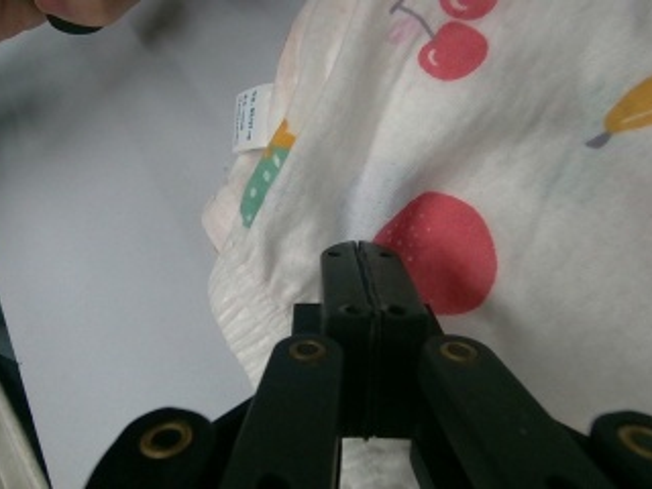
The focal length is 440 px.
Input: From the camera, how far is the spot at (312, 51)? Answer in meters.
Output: Roughly 0.113 meters.
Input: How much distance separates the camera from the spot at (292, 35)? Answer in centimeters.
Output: Roughly 12.2 centimeters.
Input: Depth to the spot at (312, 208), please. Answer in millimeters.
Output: Roughly 107 millimeters.
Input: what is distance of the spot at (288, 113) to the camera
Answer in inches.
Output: Roughly 4.4 inches.
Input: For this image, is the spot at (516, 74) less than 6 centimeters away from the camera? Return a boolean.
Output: False
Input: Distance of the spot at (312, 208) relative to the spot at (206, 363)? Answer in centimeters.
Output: Roughly 7.4 centimeters.
